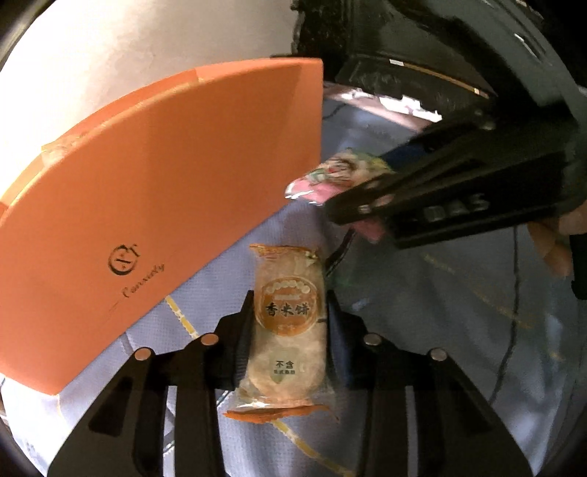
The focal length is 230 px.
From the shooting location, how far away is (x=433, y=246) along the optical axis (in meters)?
0.195

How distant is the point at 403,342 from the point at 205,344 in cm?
14.3

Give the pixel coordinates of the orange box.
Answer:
(165, 190)

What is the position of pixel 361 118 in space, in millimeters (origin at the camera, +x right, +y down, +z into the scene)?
(139, -242, 379)

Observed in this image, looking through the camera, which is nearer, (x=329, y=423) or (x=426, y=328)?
(x=329, y=423)

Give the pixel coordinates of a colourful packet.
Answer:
[330, 176]

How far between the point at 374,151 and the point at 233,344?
32.8 cm

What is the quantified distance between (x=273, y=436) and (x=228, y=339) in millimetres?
95

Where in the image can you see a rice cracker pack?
(290, 330)

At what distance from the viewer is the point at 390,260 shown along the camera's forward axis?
19.3cm

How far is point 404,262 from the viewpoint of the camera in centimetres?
18.9

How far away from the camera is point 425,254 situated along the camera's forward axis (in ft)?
0.629

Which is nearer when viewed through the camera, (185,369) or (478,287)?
(185,369)

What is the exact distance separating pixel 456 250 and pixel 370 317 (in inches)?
4.80

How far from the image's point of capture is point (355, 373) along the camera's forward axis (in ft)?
0.218

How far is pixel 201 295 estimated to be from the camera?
168 mm

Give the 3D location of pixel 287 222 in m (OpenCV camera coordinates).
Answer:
(-0.002, -0.018, 0.212)

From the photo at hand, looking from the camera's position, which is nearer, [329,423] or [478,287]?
[329,423]

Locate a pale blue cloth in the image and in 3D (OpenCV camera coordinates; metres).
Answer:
[422, 312], at (0.110, 0.058, 0.158)

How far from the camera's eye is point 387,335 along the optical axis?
5.97 inches

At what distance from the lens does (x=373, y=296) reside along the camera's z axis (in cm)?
17.5
